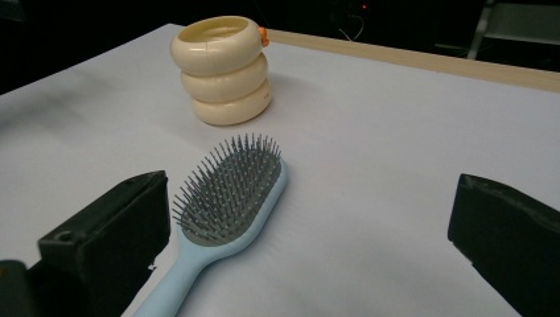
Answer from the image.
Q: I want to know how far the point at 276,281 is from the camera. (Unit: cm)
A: It's about 20.0 centimetres away.
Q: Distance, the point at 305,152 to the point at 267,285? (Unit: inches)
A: Around 5.4 inches, point to point.
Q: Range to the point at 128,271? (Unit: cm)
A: It's roughly 6.7 centimetres from the lens.
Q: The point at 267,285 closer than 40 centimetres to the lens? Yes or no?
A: yes
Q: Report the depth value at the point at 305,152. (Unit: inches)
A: 11.5 inches.
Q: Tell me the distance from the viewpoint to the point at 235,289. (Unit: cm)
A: 20.0 centimetres, roughly.
